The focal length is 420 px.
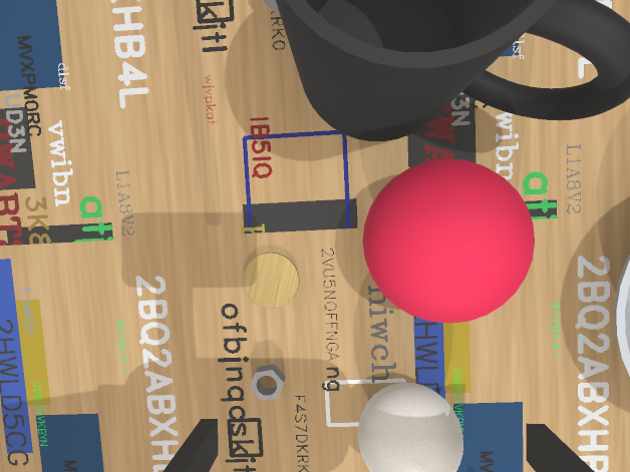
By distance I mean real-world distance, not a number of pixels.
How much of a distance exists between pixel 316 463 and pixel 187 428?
60 millimetres

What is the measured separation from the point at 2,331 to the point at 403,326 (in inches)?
7.04

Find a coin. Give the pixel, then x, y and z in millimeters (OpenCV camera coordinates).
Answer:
(271,280), at (-19, 19, 177)

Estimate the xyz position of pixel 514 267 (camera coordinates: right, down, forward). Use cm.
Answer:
(5.9, 0.9, 12.2)

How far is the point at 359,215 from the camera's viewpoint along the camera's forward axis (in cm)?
17.5

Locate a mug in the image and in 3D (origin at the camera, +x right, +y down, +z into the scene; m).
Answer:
[437,20], at (0.048, -0.084, 0.164)

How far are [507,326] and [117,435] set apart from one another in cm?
17.9

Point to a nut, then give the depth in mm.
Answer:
(264, 391), 180 mm

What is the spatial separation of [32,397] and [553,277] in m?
0.235

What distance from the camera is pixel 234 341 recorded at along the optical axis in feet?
0.599

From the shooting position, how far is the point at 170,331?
0.184 meters

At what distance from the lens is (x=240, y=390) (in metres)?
0.184

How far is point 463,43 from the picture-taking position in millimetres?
153

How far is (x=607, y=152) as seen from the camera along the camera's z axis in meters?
0.168

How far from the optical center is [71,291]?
0.185 metres

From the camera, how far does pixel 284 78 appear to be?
0.173 meters

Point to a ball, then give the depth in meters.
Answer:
[410, 439], 0.142 meters

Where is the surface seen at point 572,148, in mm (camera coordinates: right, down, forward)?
(104, -35, 168)
